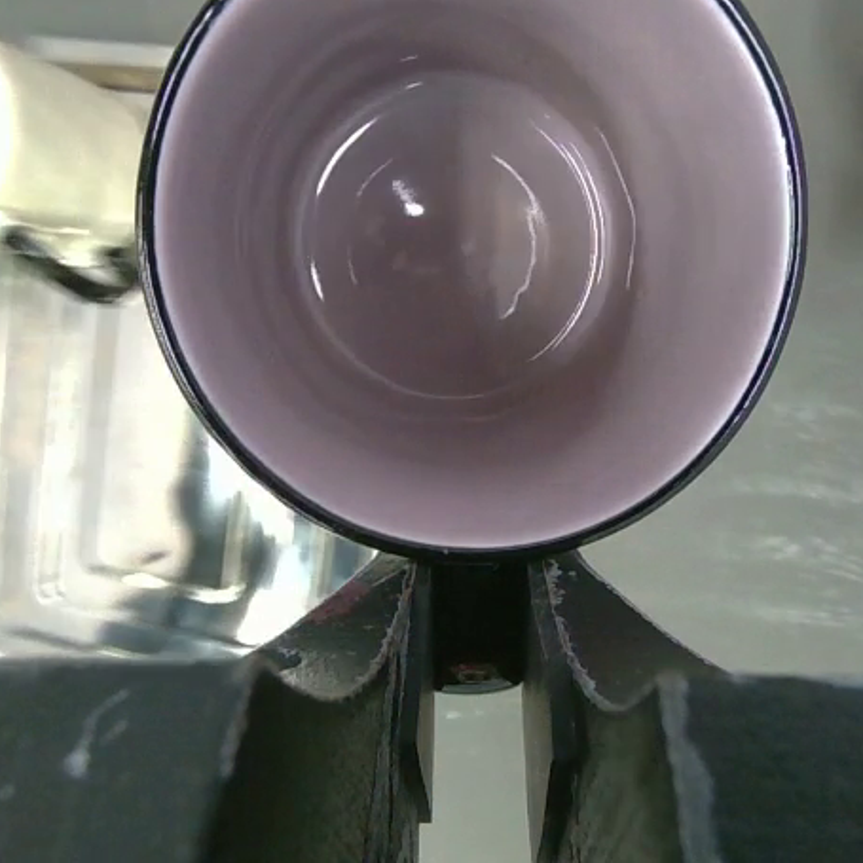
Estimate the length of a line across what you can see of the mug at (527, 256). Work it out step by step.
True span ≈ 8.6 cm
Opposite edges: (143, 256), (803, 256)
Span in the image = 803 - 143 = 660 px
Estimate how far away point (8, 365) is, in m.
0.38
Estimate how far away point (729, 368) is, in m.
0.10
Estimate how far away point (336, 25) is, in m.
0.10
